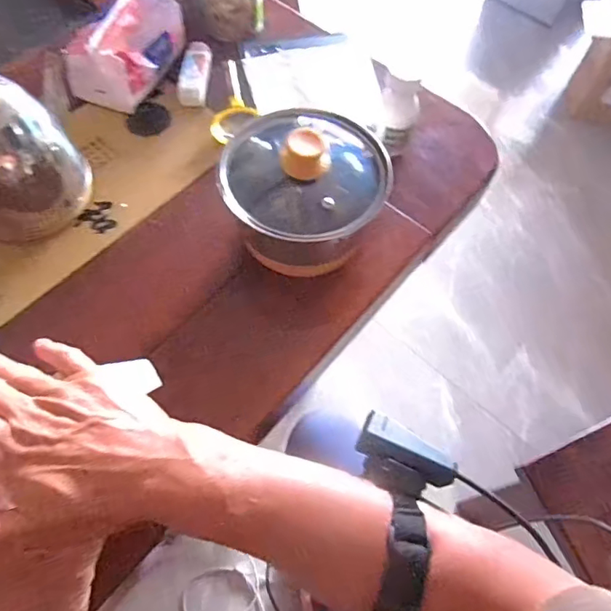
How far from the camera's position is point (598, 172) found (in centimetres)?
157.2

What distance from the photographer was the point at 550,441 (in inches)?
46.08

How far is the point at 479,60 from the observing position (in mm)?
1949

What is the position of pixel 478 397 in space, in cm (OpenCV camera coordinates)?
(40.7, 21.5, 120.2)

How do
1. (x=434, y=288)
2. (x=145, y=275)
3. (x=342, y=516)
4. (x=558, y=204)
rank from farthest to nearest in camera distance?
(x=558, y=204), (x=434, y=288), (x=145, y=275), (x=342, y=516)

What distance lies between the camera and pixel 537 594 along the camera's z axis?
0.31 metres

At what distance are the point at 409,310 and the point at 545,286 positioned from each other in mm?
375

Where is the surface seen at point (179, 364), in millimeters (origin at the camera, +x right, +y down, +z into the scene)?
(-121, 56, 487)

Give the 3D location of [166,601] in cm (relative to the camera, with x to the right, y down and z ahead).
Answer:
(-28.2, 60.1, 106.3)

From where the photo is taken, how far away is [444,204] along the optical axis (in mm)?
594

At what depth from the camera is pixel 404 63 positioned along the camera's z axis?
2.05 meters

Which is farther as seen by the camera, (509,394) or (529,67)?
(529,67)

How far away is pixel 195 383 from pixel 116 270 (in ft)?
0.48

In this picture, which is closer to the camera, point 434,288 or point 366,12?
point 434,288

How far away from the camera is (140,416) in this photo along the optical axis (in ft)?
1.15

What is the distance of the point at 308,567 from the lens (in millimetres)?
316

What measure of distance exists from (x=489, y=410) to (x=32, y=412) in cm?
106.4

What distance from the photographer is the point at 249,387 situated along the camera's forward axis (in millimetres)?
512

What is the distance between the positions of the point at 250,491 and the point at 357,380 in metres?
0.93

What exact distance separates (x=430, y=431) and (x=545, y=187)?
821 mm

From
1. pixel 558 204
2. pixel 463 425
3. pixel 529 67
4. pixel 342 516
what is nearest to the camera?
pixel 342 516

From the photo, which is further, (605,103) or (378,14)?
(378,14)

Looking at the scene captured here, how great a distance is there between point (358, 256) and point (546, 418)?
2.890 feet
